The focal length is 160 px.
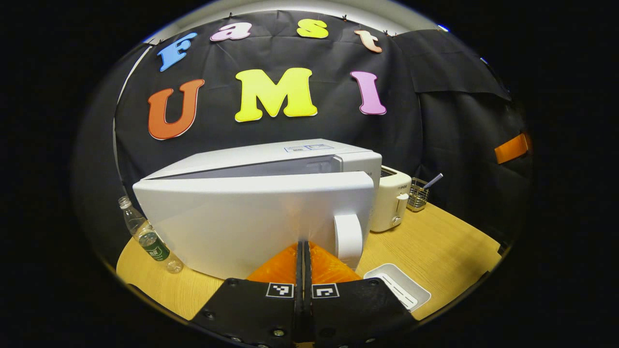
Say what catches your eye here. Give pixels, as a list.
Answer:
- white slotted tray [399,286]
- water bottle [151,238]
- white microwave [271,157]

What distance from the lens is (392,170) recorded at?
1.189 feet

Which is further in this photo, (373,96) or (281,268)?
(373,96)

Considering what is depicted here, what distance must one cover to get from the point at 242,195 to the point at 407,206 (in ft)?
1.608

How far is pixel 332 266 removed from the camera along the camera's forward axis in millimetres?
91

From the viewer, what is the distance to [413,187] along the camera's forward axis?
398 millimetres

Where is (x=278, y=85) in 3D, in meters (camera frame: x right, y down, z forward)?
(-0.124, -0.445, 0.550)

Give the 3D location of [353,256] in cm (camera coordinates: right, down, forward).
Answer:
(4.0, 8.0, 11.5)

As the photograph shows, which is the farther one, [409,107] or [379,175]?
[409,107]

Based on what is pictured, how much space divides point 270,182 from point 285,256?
0.072m

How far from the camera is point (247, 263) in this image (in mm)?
152

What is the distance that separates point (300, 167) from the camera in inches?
7.50

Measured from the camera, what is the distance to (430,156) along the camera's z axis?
26.61 inches

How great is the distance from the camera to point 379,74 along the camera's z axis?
0.591 meters

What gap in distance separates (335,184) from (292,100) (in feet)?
1.966

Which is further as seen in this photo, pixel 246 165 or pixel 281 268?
pixel 246 165

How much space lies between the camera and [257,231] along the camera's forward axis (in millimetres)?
133

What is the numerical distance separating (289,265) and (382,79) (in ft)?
3.075
